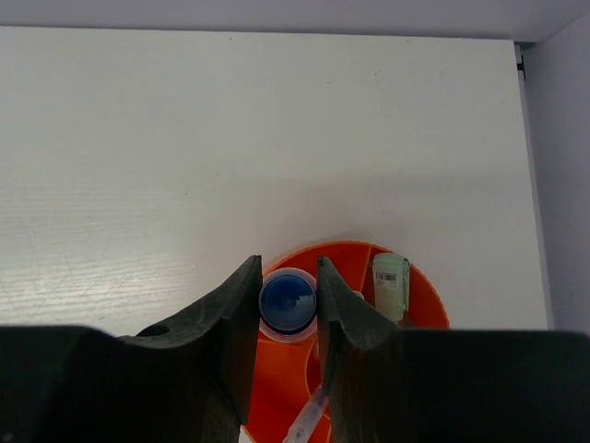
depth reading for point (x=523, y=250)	36.3 centimeters
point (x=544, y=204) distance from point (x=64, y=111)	48.3 centimeters
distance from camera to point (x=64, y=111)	29.7 centimeters
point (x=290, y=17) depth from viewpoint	31.7 centimeters
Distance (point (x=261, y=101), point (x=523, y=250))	29.7 centimeters
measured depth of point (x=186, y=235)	30.7 centimeters
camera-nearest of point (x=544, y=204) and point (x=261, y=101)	point (x=261, y=101)
